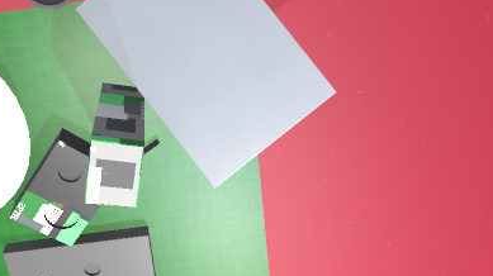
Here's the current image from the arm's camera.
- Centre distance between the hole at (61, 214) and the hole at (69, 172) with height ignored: 51 millimetres
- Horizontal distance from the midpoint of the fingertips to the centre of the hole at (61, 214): 218 millimetres
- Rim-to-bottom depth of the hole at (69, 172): 5 millimetres
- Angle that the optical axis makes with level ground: 64 deg
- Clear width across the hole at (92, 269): 19 millimetres
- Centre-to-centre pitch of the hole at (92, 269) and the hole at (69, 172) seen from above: 131 millimetres
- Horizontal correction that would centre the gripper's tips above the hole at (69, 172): 169 millimetres
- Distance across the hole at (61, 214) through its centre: 36 millimetres
